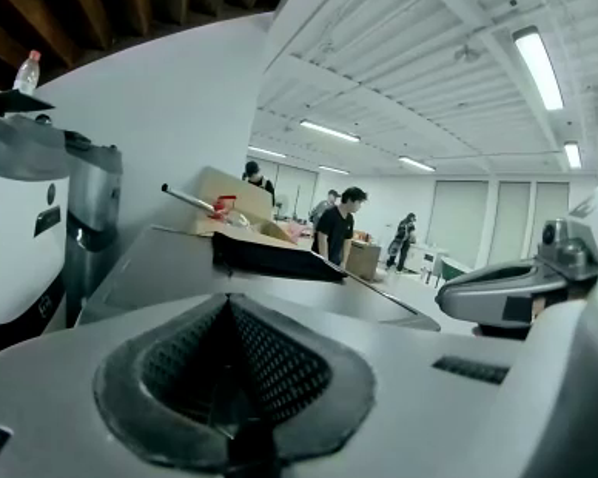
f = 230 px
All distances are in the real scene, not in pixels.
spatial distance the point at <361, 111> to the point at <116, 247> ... 3.714 meters
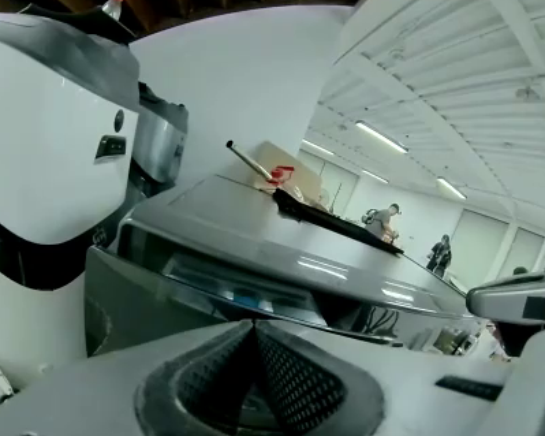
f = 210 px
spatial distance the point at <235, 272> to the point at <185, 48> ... 1.672 meters
